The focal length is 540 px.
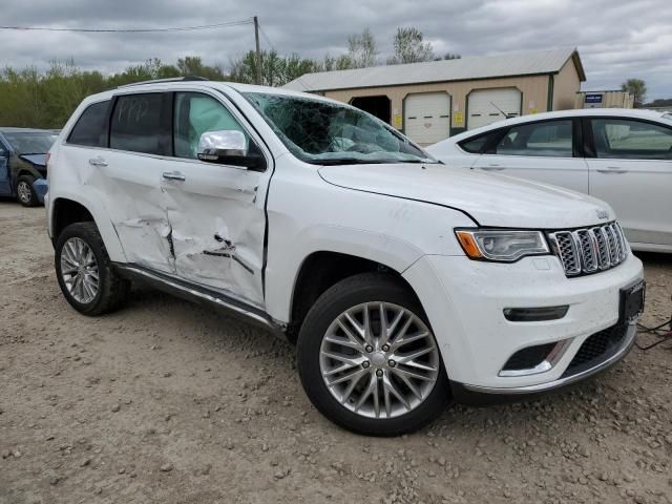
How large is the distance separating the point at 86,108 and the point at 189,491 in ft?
11.0

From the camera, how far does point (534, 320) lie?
7.27 feet

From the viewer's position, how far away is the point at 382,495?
2.26m

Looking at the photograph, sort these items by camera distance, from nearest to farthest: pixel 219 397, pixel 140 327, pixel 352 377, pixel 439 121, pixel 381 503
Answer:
pixel 381 503, pixel 352 377, pixel 219 397, pixel 140 327, pixel 439 121

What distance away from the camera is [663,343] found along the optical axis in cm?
366

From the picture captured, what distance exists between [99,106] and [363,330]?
3070 millimetres

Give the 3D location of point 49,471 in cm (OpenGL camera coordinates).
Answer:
(-128, -99, -242)

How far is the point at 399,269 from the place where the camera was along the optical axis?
7.65ft

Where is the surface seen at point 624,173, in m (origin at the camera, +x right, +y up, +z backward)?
(2.78, 0.75, -5.20)

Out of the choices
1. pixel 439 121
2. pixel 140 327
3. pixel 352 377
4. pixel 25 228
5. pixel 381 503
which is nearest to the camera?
pixel 381 503

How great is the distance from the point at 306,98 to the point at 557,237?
2.10m

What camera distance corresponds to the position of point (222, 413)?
114 inches

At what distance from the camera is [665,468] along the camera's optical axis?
238cm

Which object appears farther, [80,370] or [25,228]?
[25,228]

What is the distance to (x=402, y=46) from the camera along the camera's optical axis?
50156mm

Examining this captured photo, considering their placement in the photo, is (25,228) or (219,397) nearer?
(219,397)

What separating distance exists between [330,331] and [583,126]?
13.7 ft

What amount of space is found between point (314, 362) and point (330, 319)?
0.24 metres

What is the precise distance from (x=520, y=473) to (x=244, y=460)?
1.24 metres

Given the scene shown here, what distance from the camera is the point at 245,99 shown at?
324 cm

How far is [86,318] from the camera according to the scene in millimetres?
4363

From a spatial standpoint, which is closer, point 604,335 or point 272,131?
point 604,335

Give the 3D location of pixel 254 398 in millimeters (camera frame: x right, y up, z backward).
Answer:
(-462, -831, -3055)
